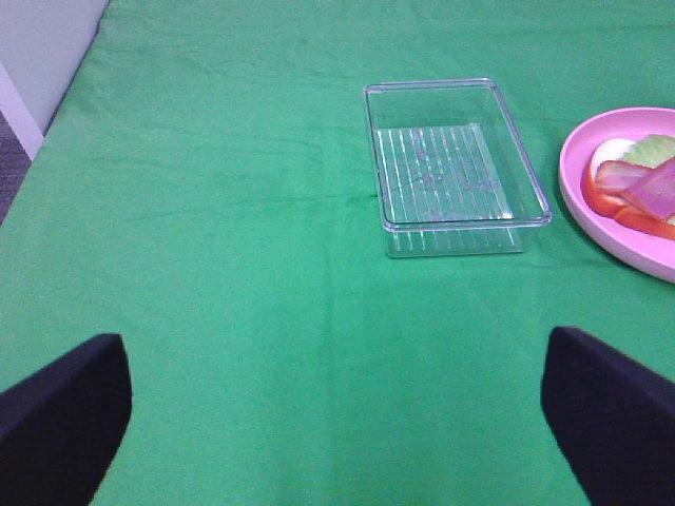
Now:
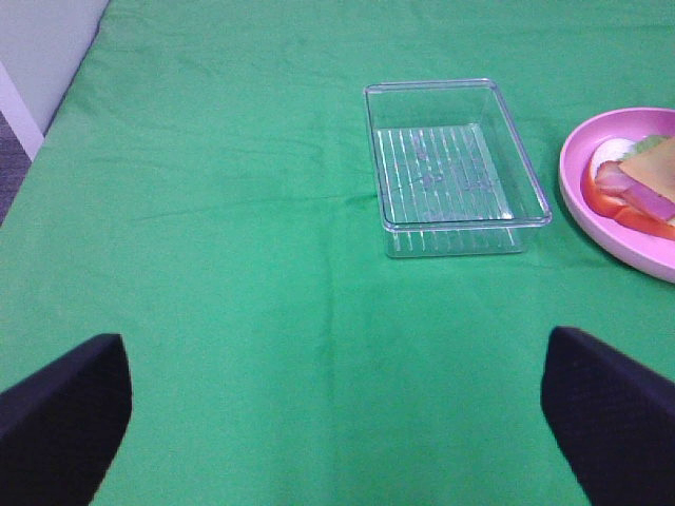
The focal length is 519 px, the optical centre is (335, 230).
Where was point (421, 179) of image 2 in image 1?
[421, 179]
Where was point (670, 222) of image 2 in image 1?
[669, 221]
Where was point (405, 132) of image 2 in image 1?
[405, 132]
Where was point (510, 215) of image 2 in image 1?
[511, 215]
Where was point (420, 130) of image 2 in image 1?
[420, 129]
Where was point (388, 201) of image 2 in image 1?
[388, 201]
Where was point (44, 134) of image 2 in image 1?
[44, 134]
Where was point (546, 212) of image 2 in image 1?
[546, 212]
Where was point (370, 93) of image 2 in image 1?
[370, 93]
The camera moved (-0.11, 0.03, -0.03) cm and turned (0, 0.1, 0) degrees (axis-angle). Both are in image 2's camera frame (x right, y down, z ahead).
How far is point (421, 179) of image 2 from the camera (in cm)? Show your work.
In image 1: (421, 179)
Lens distortion: small
Corrected for the turn = (421, 179) rotated by (0, -0.1, 0) degrees = (420, 179)
Parallax in x = 420 - 421 = -1 px, too small to triangulate
Estimated depth ~ 50.3 cm
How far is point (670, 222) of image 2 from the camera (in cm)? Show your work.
In image 1: (669, 221)
Lens distortion: small
Corrected for the turn = (669, 221) rotated by (0, -0.1, 0) degrees = (668, 221)
Parallax in x = 668 - 670 = -2 px, too small to triangulate
Estimated depth ~ 43.8 cm
